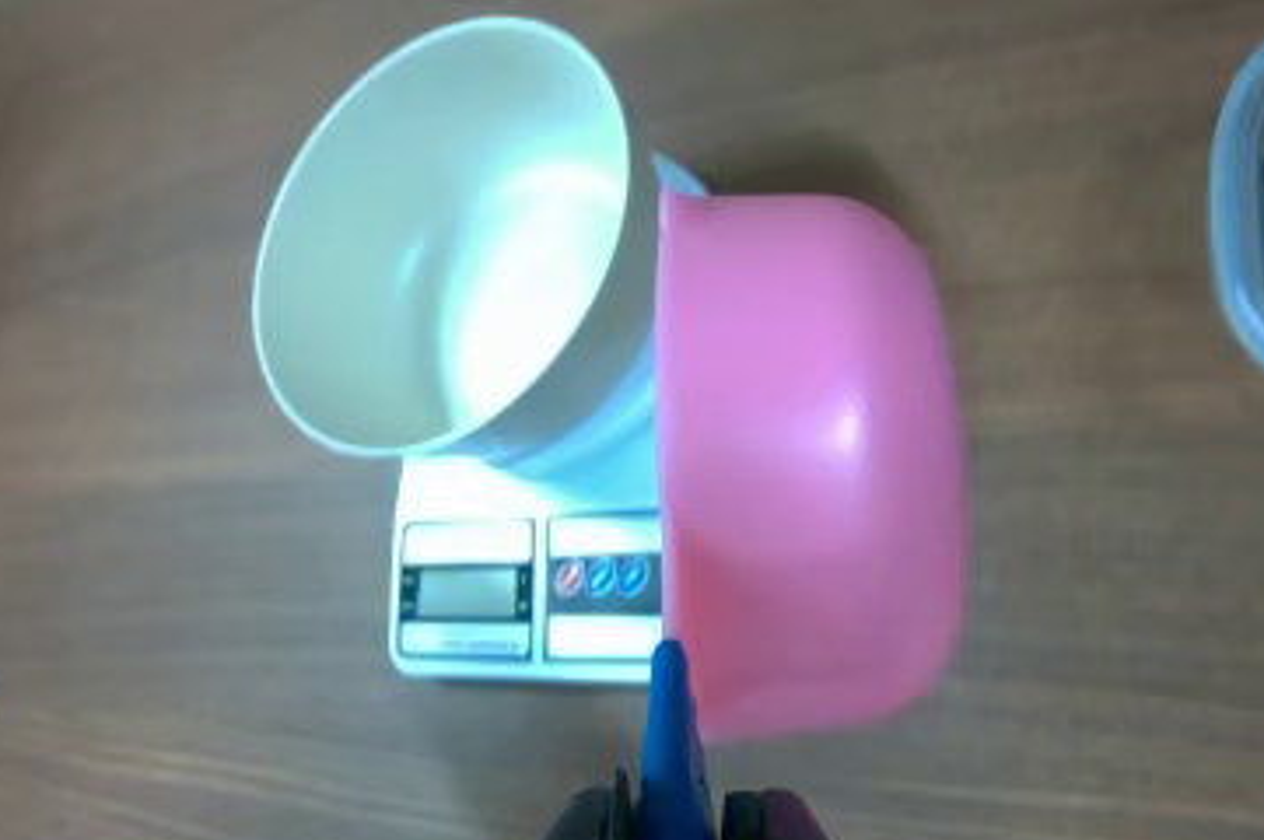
The pink scoop at (810,400) is at a depth of 116 mm.
The span of the pink scoop at (810,400) along its longest direction is 59 mm.
